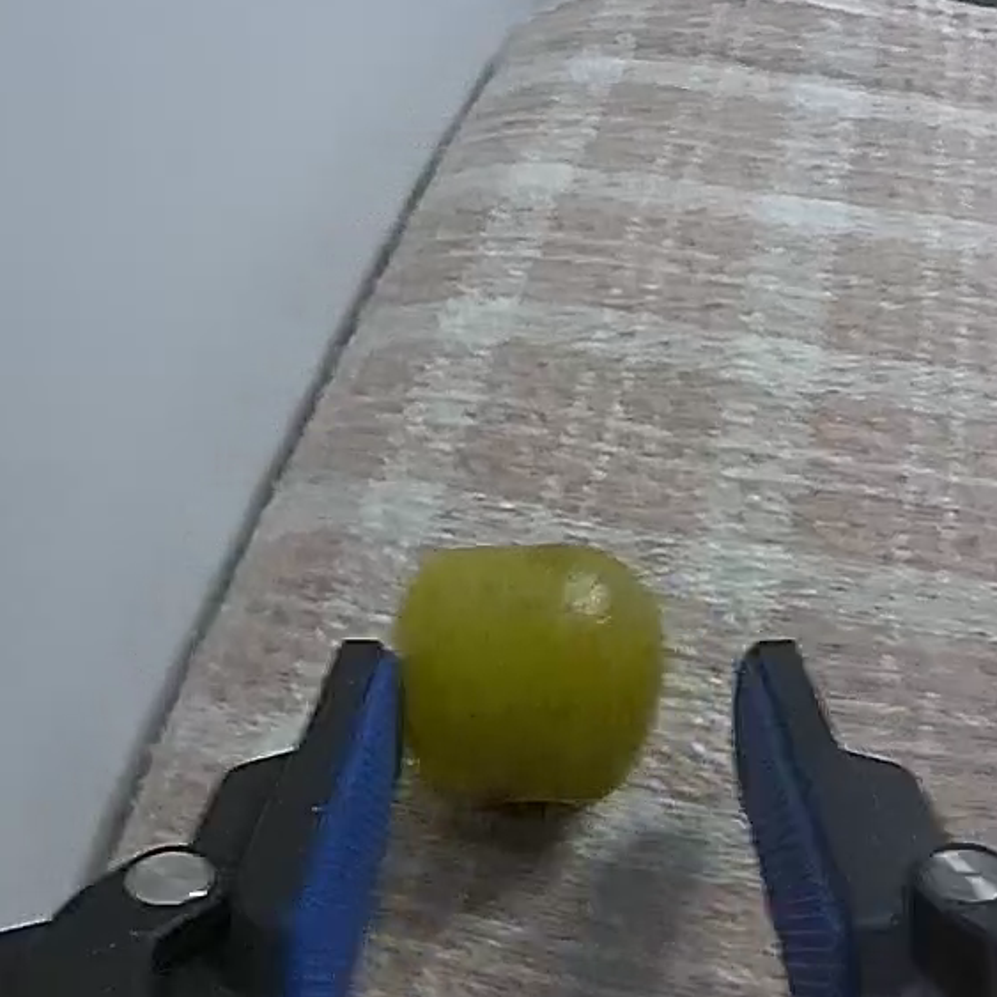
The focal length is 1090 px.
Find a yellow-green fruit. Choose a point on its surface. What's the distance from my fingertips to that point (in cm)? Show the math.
Where the fingertips would meet: at (568, 677), depth ≈ 13.1 cm
Yellow-green fruit: at (530, 698), depth ≈ 11.4 cm
Ahead = object depth − fingertip depth = 11.4 − 13.1 = -1.7 cm
Right of the fingertips ≈ -0.4 cm
Down from the fingertips ≈ -0.2 cm
Distance = √(ahead² + right² + down²) = √((-1.7)² + (-0.4)² + (-0.2)²) = 1.8 cm
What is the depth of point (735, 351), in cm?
17.4
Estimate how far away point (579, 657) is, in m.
0.115
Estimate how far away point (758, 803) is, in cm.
10.0
